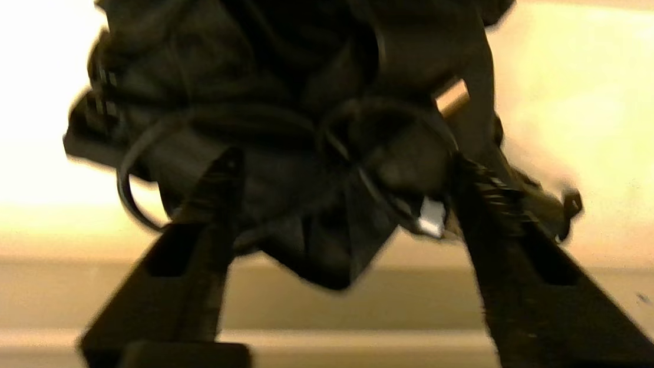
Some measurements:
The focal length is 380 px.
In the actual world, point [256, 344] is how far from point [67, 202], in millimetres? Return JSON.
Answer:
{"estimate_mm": 135}
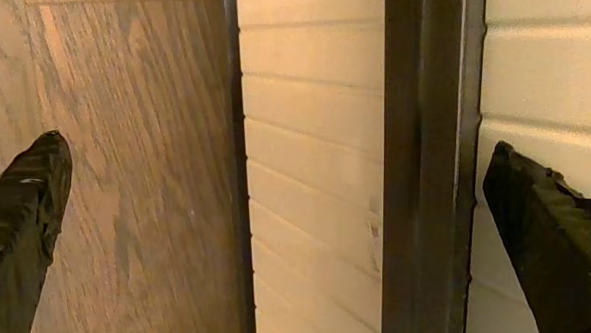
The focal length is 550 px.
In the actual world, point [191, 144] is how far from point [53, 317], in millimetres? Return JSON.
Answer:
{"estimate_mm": 156}
